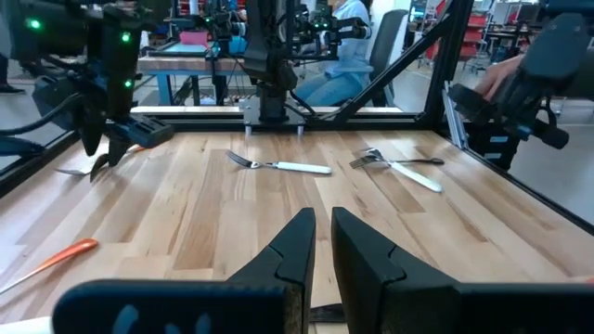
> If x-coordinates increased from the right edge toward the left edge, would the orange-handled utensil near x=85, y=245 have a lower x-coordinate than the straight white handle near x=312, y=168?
No.
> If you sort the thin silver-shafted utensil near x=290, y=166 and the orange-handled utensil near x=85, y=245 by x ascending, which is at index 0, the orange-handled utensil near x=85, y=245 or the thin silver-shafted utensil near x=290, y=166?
The orange-handled utensil.
